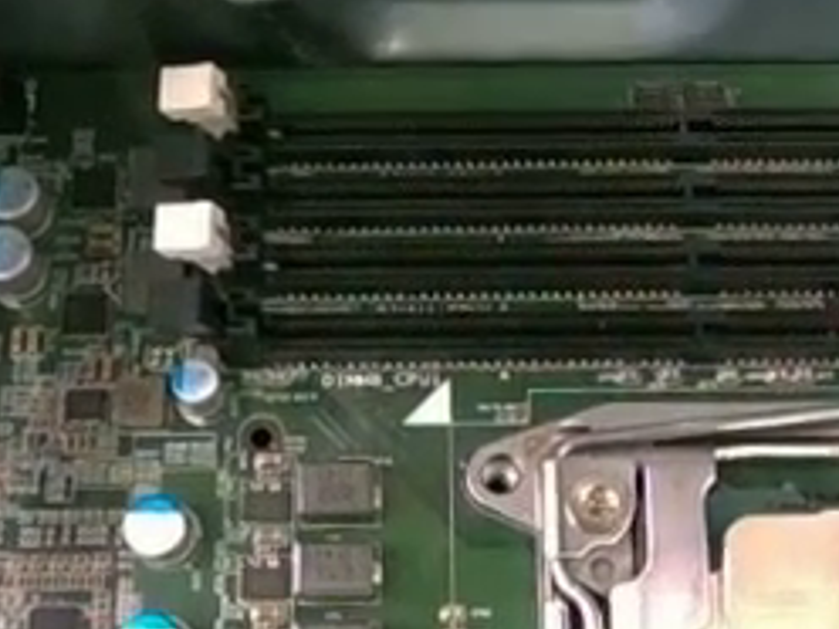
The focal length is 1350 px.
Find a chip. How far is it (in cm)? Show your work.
Location: (336, 492)
Opposite edges: (296, 490), (380, 490)
Span in pixels = 380 - 296 = 84 px
Real span: about 1.1 cm
Depth = focal length * real span / span in pixels = 1350 * 1.1 / 84 = 17.7 cm
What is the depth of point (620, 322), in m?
0.19
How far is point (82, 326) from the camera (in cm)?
18.5
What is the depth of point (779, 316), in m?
0.19
